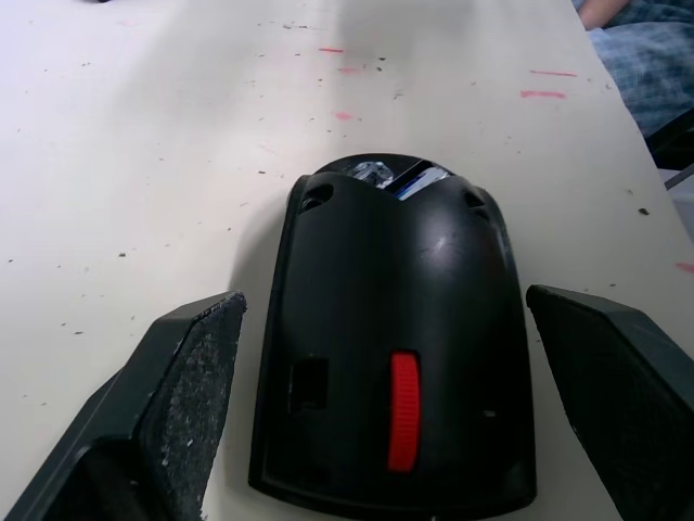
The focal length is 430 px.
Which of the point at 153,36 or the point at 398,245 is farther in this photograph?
the point at 153,36

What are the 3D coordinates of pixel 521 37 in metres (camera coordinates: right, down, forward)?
(0.090, -0.116, 0.220)

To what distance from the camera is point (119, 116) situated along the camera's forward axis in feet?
0.541

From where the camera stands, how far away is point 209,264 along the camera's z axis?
4.90 inches

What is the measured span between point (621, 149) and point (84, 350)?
19.7 cm

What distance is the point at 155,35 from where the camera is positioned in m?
0.206

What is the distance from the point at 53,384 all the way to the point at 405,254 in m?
0.089

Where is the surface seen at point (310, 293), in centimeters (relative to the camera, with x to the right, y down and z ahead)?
(-0.8, 0.8, 9.7)

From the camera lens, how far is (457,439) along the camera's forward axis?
0.081m

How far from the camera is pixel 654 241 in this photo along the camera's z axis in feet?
0.453

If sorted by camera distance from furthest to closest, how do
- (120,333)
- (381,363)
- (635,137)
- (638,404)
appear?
(635,137) → (120,333) → (381,363) → (638,404)

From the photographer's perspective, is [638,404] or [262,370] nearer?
[638,404]

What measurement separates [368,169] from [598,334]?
7.5 centimetres

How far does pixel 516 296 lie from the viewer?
0.103 meters

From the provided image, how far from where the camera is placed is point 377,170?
12.6 cm

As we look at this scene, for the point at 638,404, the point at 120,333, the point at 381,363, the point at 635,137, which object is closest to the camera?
the point at 638,404

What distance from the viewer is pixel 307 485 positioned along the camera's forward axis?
7.9 cm

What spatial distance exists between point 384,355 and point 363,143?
9.9 cm

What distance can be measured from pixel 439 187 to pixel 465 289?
0.034 m

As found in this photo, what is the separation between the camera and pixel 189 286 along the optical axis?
120 mm

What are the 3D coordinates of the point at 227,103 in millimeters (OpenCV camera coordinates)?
(-49, -64, 174)

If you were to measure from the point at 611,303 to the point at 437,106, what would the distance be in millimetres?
122
